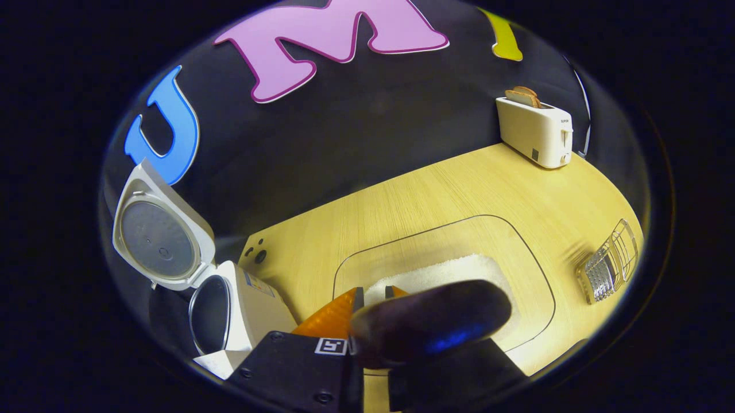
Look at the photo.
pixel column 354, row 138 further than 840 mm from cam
Nope

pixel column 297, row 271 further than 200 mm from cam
Yep

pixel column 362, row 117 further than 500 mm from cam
Nope

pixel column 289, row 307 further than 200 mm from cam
Yep

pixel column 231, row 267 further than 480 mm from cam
Nope

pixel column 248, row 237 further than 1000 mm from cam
Nope

